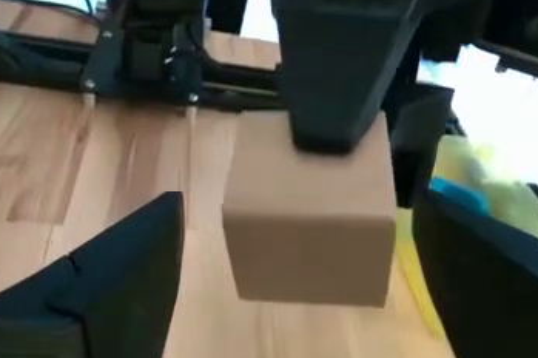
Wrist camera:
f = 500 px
How far off are the gripper fingertips from the tan cube block?
2.0 cm.
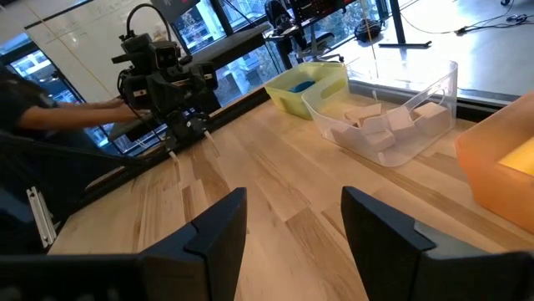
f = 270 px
How far off are the gripper fingertips from the orange bin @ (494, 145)?
[A] 55.6 cm [B] 120.5 cm [C] 25.6 cm
[C]
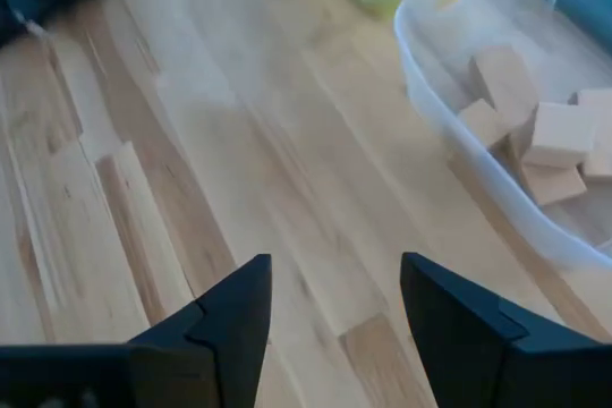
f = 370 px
How far off are the gripper fingertips from the tan wooden block @ (610, 163)?
[A] 43.3 cm [B] 22.4 cm
[B]
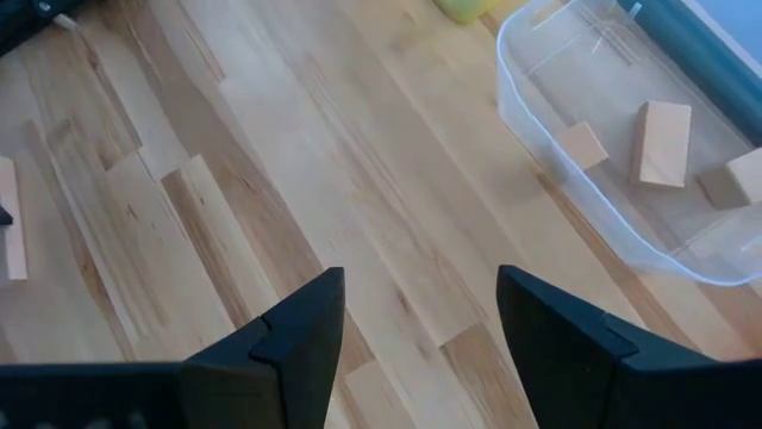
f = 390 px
How far off are the gripper fingertips from the plain tan cube @ (660, 150)?
[A] 16.4 cm [B] 6.7 cm [C] 25.6 cm [D] 10.5 cm
[C]
